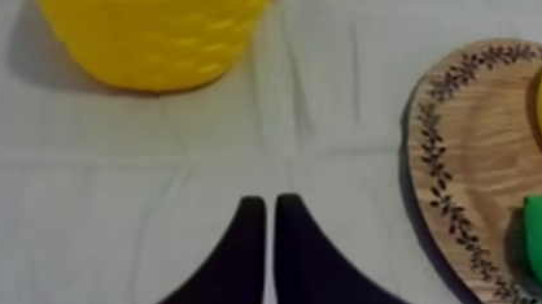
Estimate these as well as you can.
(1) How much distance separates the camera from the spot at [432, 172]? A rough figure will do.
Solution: It's roughly 37 cm from the lens.
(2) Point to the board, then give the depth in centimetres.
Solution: [464, 166], 38 cm
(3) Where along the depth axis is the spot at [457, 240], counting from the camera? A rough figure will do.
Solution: 34 cm from the camera.
